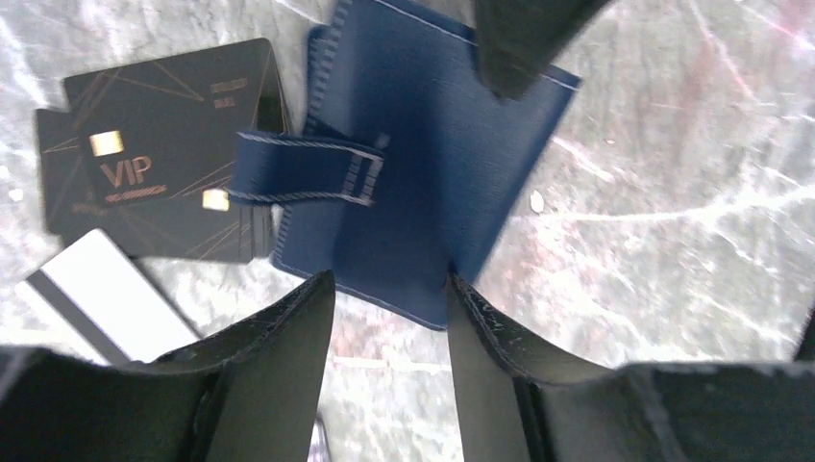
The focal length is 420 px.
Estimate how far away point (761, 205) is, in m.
0.176
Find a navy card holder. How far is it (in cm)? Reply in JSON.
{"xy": [424, 173], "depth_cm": 14.1}
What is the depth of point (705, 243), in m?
0.181
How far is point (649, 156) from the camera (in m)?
0.172
